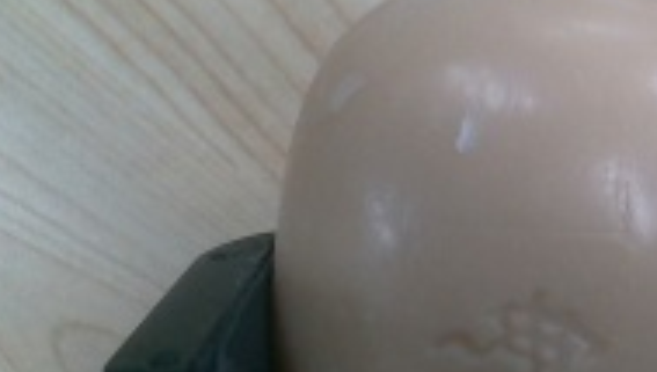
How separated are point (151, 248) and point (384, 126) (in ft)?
0.226

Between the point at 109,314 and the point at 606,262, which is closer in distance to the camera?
the point at 606,262

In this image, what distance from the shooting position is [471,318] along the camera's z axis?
75 millimetres

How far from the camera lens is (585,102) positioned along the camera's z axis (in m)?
0.073

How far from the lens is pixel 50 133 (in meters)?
0.136

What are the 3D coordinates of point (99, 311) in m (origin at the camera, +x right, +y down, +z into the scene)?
(-0.039, 0.022, 0.139)

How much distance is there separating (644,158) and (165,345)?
50 mm

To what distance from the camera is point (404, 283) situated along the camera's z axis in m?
0.077

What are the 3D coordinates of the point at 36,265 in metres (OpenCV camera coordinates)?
(-0.049, 0.014, 0.140)

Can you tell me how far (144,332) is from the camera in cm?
7.7

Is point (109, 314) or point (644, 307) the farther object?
point (109, 314)

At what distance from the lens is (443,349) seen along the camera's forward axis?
76 millimetres

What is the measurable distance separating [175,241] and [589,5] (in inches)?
3.24

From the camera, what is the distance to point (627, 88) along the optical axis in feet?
0.240

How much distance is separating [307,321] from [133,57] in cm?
6.5

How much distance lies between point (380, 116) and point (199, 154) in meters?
0.059

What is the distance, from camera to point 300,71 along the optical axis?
12.7 cm

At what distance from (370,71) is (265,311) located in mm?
30

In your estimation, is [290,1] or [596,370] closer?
[596,370]

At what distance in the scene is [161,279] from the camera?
5.36 inches

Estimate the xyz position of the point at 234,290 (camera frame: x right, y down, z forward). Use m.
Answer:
(-0.010, 0.011, 0.085)
